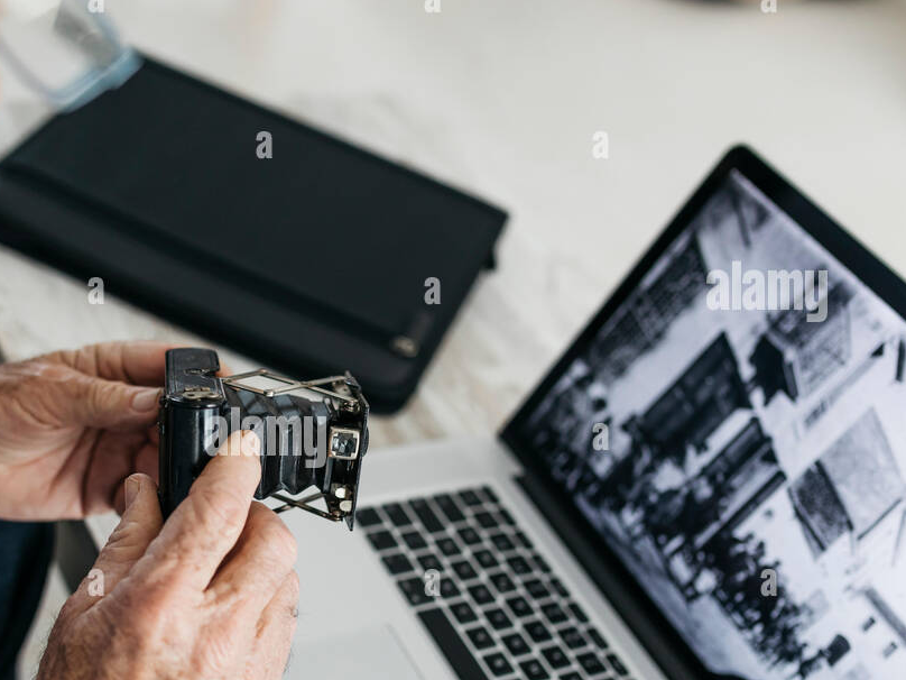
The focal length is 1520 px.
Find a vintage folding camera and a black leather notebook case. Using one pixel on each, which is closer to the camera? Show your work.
Vintage folding camera: at (279, 423), depth: about 67.1 cm
Black leather notebook case: at (247, 230), depth: about 92.5 cm
Compare the depths: 67.1 < 92.5
Closer: vintage folding camera
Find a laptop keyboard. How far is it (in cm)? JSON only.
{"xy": [552, 671], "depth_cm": 78.7}
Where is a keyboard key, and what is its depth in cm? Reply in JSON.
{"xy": [471, 676], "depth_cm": 76.7}
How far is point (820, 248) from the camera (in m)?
0.747
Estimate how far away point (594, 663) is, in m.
0.799
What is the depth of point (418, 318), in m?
0.912
